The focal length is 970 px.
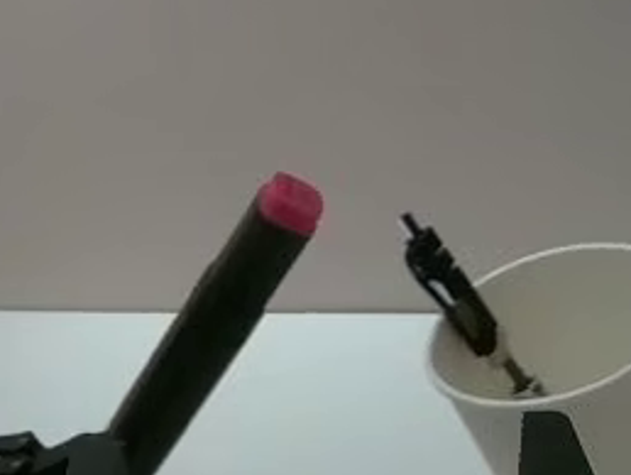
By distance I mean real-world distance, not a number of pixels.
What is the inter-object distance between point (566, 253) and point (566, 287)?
13mm

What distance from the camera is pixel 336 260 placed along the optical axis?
611 mm

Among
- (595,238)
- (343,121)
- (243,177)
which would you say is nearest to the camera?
(595,238)

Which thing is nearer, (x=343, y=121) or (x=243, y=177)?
(x=343, y=121)

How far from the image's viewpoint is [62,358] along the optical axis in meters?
0.725

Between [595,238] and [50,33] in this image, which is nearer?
[595,238]

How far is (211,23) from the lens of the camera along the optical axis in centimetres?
54.6

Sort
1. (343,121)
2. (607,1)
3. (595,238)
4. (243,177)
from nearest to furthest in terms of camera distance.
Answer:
(607,1) < (595,238) < (343,121) < (243,177)

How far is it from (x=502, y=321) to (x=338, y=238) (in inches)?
9.47

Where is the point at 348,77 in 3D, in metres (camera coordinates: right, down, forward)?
(0.018, -0.087, 0.518)

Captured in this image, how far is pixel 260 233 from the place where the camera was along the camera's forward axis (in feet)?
0.649

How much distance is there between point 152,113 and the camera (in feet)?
2.029

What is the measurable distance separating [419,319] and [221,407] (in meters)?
0.132

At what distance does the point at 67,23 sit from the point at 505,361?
38.3 cm

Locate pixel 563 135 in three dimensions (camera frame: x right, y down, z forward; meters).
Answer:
(0.121, -0.050, 0.470)

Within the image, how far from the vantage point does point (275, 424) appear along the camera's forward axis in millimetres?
559

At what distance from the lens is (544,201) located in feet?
1.642

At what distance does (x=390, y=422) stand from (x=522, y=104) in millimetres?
179

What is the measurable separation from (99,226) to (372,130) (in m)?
0.278

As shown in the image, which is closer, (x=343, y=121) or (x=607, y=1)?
(x=607, y=1)

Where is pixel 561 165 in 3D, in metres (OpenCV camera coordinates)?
(0.123, -0.036, 0.481)

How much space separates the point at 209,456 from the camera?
1.835 ft

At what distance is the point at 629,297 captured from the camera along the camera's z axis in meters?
0.346
